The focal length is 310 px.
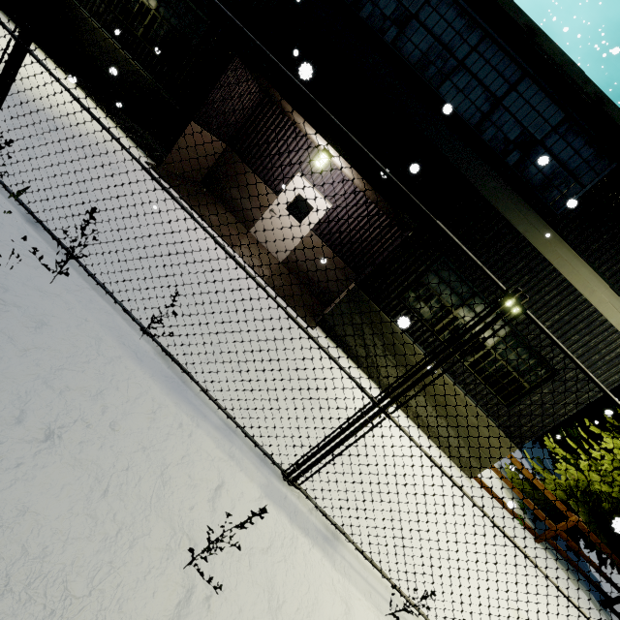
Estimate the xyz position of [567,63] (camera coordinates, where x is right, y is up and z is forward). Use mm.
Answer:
(5160, 4946, 6219)

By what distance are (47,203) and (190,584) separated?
4589 mm

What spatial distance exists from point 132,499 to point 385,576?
2963 millimetres

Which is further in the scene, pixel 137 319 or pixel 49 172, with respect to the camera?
pixel 49 172

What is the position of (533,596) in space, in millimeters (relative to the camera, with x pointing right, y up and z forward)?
(4401, -5642, 6109)

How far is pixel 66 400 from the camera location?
2.48 m

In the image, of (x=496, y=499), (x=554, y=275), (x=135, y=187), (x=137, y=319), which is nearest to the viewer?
(x=137, y=319)

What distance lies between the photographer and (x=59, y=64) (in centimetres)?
843

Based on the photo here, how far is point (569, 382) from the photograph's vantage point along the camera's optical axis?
24.6 feet

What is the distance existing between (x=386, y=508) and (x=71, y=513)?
13.4ft

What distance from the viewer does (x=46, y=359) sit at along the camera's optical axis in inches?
102

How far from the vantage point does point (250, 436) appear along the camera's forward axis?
354cm

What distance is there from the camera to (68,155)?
5.37 m

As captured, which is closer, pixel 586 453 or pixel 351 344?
pixel 351 344

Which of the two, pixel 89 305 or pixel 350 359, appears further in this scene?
pixel 350 359

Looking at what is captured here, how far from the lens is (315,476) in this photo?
13.1 ft

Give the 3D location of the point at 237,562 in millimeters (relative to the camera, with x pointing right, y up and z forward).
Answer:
(-591, -2065, 2537)

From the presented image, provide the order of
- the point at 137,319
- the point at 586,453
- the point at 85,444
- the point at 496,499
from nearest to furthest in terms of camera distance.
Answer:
the point at 85,444, the point at 137,319, the point at 496,499, the point at 586,453

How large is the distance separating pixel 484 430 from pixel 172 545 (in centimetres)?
822

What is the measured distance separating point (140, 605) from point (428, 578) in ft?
12.7

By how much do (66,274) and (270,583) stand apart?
11.3 feet

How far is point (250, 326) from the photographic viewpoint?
5.64 m

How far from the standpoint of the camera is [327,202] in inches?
384
